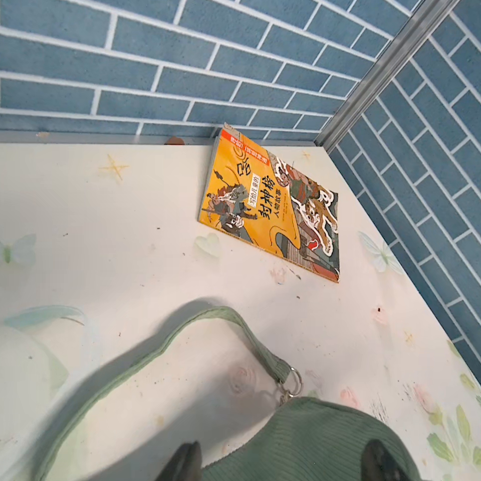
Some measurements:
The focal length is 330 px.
Prompt: The strap and the yellow picture book, which one is more close to the robot fingers?
Response: the strap

